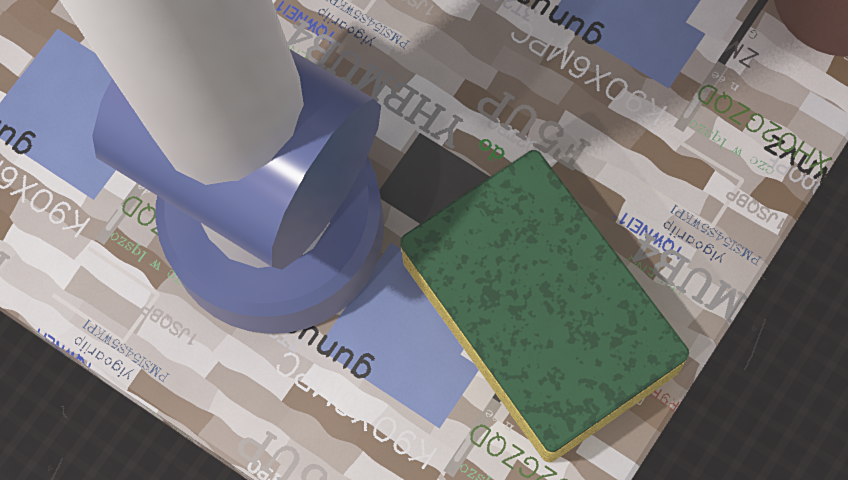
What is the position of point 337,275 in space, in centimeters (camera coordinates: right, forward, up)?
(-3.1, 62.0, -1.3)

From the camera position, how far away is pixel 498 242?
0.626 metres

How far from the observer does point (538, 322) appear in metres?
0.617

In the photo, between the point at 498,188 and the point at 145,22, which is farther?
the point at 498,188

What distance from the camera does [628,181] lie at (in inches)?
26.10

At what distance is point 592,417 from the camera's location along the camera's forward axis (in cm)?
60.6

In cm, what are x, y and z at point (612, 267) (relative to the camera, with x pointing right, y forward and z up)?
(6.9, 62.2, -1.0)

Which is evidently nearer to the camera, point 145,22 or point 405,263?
point 145,22

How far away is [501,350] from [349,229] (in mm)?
71

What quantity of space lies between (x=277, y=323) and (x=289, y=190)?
0.123 meters

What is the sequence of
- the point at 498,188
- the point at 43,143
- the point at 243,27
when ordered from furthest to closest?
the point at 43,143
the point at 498,188
the point at 243,27

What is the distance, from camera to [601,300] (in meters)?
0.618

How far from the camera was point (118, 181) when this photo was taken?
66.8cm

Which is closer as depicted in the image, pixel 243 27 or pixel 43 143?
pixel 243 27

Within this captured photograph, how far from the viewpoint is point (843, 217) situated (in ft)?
4.336

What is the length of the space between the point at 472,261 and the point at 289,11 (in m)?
0.138

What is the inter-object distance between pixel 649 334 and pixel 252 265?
0.477ft

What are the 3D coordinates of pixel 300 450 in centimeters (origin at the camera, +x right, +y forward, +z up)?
(-4.6, 63.7, -7.8)

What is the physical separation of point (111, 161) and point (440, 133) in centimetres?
16.4

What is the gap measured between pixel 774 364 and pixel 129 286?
2.436 ft

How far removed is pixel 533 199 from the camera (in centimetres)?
63.0

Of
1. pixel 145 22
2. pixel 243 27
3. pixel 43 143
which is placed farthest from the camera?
pixel 43 143

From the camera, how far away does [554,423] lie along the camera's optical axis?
606mm
